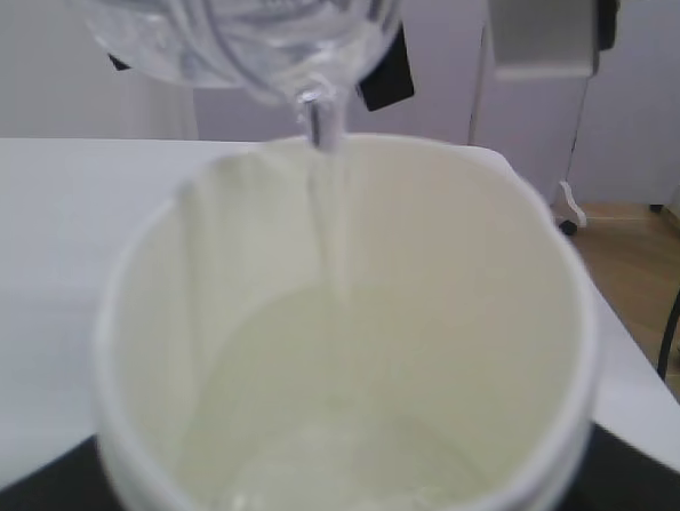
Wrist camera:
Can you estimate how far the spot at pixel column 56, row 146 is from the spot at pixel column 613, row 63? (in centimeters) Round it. 162 cm
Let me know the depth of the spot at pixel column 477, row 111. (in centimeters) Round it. 164 cm
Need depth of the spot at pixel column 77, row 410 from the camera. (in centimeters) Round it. 22 cm
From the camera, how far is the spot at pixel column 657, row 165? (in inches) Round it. 72 in
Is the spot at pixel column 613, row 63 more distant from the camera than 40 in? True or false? True
